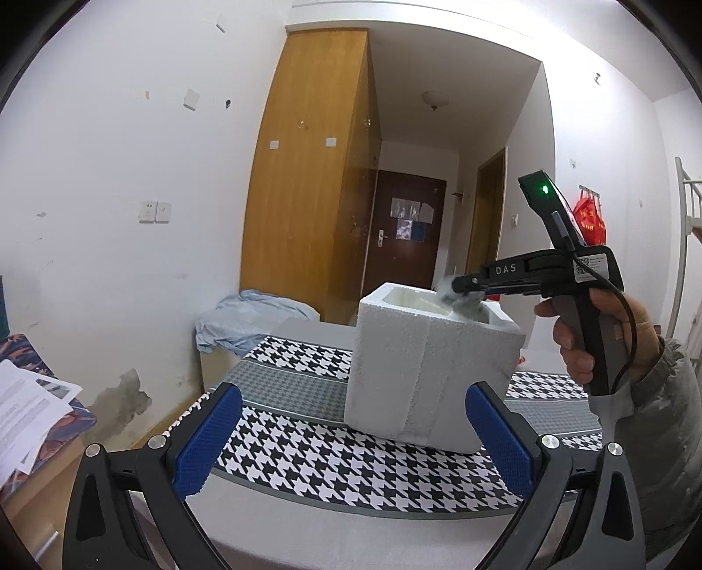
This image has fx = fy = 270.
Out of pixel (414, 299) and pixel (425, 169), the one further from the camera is pixel (425, 169).
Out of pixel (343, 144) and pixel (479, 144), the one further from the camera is pixel (479, 144).
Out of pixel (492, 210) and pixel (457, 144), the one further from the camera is pixel (457, 144).
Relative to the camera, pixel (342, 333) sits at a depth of 0.65 m.
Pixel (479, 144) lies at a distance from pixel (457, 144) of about 0.71 m.
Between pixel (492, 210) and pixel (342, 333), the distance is 2.68 m.
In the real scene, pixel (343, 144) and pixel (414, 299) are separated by 1.35 m, point to point.
